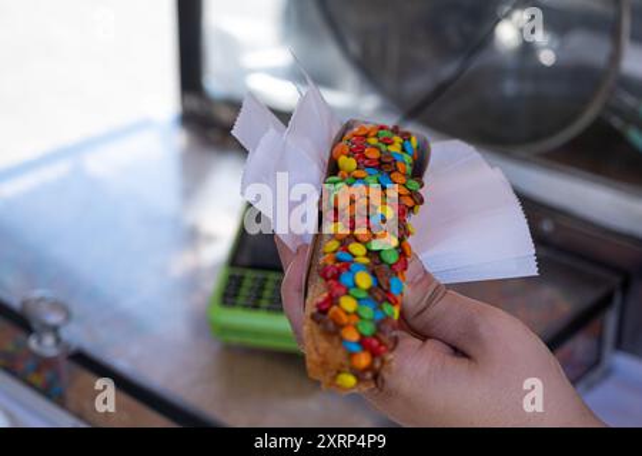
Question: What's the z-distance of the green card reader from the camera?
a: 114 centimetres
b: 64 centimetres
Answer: a

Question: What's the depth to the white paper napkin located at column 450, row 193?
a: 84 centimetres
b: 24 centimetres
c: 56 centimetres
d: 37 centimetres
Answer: a

